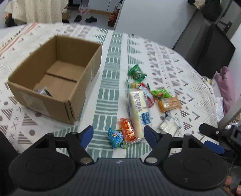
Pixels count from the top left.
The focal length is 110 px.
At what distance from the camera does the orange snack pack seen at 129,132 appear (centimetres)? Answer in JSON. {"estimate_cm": 23.3}
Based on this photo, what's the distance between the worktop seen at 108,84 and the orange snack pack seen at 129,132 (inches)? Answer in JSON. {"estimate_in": 6.2}
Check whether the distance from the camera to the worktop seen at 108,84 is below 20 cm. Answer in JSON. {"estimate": false}
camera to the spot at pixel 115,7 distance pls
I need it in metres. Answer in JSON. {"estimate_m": 1.673}
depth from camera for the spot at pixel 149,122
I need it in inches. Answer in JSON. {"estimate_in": 10.1}
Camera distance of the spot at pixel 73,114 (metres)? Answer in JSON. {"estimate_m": 0.184}
